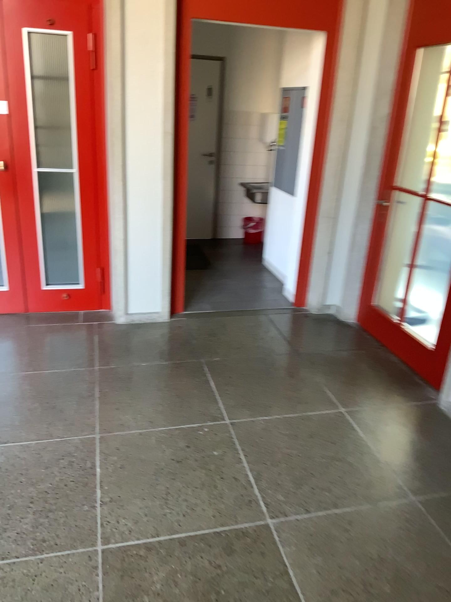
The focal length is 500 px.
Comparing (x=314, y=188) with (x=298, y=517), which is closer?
(x=298, y=517)

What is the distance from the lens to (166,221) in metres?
3.65

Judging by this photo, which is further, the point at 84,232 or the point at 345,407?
the point at 84,232

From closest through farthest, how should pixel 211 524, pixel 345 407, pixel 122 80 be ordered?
pixel 211 524 → pixel 345 407 → pixel 122 80

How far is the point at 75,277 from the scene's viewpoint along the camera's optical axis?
415 centimetres

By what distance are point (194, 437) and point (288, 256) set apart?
93.2 inches

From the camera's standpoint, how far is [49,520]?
77.7 inches

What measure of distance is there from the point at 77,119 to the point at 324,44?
72.0 inches

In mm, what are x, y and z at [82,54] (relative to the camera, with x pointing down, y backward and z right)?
(-1595, -3320, -946)

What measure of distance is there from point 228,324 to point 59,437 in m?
1.67

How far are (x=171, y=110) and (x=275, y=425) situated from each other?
2.13 m

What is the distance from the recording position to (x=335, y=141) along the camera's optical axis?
3.81 metres

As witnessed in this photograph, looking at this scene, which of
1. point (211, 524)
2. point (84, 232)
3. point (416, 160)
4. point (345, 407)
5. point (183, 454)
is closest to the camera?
point (211, 524)

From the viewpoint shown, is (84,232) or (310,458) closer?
(310,458)

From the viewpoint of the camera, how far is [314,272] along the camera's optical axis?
411cm

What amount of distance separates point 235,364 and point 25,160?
199 centimetres

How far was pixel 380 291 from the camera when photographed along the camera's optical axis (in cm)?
375

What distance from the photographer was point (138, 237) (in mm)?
3596

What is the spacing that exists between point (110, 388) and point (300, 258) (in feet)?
6.41

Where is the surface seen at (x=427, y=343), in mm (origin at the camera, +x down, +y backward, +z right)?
(312, -3191, 1296)

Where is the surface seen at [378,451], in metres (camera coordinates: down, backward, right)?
(0.78, -2.49, 0.76)

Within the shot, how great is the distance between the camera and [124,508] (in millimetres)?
2053

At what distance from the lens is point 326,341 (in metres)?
3.64
